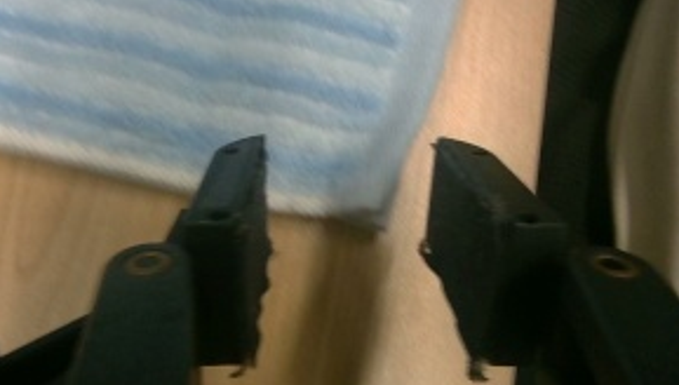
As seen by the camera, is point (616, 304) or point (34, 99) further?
point (34, 99)

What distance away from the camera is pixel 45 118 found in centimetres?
13.2

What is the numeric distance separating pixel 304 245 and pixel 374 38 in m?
0.062

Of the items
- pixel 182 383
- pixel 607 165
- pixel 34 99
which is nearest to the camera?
pixel 182 383

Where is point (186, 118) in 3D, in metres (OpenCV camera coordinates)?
(-0.042, -0.020, 0.137)

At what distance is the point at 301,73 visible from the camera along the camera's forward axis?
5.58 inches

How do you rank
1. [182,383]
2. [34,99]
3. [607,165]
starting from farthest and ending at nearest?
[607,165] → [34,99] → [182,383]

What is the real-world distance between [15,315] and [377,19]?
0.126m

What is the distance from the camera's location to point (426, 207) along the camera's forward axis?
0.471ft

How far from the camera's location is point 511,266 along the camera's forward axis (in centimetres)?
7.8

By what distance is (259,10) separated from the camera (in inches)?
5.60

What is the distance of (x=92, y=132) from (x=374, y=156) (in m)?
0.077

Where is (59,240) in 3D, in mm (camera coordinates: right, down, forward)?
(-74, 13, 130)

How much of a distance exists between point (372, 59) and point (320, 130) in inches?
1.01

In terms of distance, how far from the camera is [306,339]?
0.138 m

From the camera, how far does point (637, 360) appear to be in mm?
58

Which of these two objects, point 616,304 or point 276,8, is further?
point 276,8

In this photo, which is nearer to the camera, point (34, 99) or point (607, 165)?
point (34, 99)

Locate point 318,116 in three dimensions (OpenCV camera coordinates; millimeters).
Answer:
(-6, -21, 141)

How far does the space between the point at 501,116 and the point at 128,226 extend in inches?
4.36

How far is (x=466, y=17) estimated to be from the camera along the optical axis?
0.500 ft

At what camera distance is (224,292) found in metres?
0.078

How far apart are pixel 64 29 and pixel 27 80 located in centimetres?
1.8
